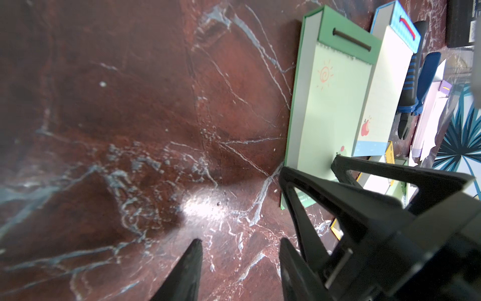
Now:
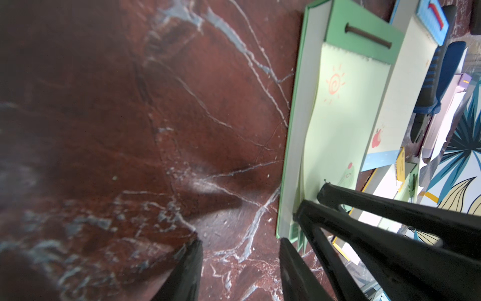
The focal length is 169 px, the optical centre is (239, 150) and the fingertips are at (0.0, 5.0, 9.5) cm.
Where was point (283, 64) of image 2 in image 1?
[286, 59]
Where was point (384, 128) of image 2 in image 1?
[371, 120]
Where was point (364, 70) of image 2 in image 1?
[349, 66]
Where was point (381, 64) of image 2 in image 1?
[363, 63]
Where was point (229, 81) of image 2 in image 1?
[246, 67]
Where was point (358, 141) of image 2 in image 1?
[348, 127]
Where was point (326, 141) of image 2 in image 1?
[321, 122]
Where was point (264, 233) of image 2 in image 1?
[270, 202]
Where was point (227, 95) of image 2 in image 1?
[245, 78]
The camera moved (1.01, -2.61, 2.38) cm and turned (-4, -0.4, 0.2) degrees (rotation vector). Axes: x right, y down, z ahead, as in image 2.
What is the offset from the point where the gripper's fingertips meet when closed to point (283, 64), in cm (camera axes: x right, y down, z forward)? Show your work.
Match in image 1: (286, 59)
Lens distortion: small
With the camera's turn undone = (286, 59) rotated by (4, 0.4, -0.2) degrees = (289, 43)
Parallax in y = 43 - 64 = -21 px
Pixels from centre = 43 - 150 = -107 px
Depth = (focal length · move down - pixels from centre · move ahead) / parallax = (169 · (-2.61) - (-107) · 2.38) / (-21) = (-441.09 - (-254.66)) / (-21) = -186.43 / (-21) = 8.9 cm
Right of the camera ≈ 2.3 cm
Down from the camera ≈ -4.2 cm
Offset = (right, down, depth) - fingertips = (2.3, -4.2, 8.9) - (0.0, 5.0, 9.5) = (2.3, -9.2, -0.6) cm
Between the fingers? no
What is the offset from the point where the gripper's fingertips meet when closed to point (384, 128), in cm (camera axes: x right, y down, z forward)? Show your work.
Match in image 1: (371, 120)
Lens distortion: small
With the camera's turn undone = (371, 120) rotated by (4, 0.4, -0.2) degrees = (375, 107)
Parallax in y = 107 - 128 = -21 px
Pixels from centre = 107 - 150 = -43 px
Depth = (focal length · move down - pixels from centre · move ahead) / parallax = (169 · (-2.61) - (-43) · 2.38) / (-21) = (-441.09 - (-102.34)) / (-21) = -338.75 / (-21) = 16.1 cm
Right of the camera ≈ 13.9 cm
Down from the camera ≈ -1.9 cm
Offset = (right, down, depth) - fingertips = (13.9, -1.9, 16.1) - (0.0, 5.0, 9.5) = (13.9, -6.9, 6.6) cm
Between the fingers? no
